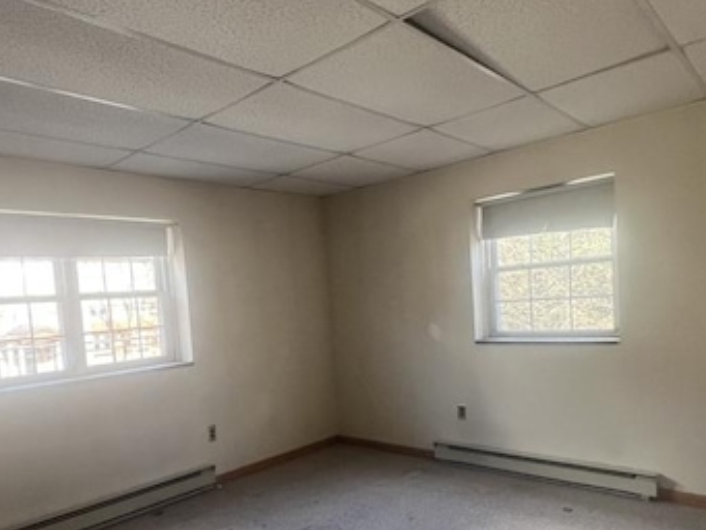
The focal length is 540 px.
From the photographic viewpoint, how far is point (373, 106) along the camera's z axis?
295 centimetres

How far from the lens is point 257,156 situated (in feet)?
11.9

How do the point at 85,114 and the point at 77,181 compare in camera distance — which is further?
the point at 77,181

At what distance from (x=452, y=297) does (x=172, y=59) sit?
287 cm

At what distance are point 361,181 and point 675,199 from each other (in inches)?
86.5

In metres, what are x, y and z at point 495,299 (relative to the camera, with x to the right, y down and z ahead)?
(1.07, 0.30, 4.35)

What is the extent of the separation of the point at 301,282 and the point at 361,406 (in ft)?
4.25

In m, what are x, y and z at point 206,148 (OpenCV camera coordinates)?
(-0.93, -0.70, 3.34)

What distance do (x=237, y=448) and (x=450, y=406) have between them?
1.78m

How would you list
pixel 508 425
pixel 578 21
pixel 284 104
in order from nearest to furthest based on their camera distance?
pixel 578 21 → pixel 284 104 → pixel 508 425

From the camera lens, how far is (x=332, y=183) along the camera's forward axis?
4.69m

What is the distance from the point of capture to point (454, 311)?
4.38 m

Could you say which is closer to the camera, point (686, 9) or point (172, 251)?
point (686, 9)

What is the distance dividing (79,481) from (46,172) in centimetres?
198

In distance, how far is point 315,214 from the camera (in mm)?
5193

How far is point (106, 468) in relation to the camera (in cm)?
329

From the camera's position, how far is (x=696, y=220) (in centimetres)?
348

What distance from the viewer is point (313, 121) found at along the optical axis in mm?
3063

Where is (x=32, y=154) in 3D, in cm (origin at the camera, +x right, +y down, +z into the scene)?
(-194, -65, 312)

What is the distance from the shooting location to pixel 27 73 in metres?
2.14

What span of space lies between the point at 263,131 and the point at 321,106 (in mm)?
448

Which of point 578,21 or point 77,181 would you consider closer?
point 578,21

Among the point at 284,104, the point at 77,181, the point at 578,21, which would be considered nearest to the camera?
the point at 578,21
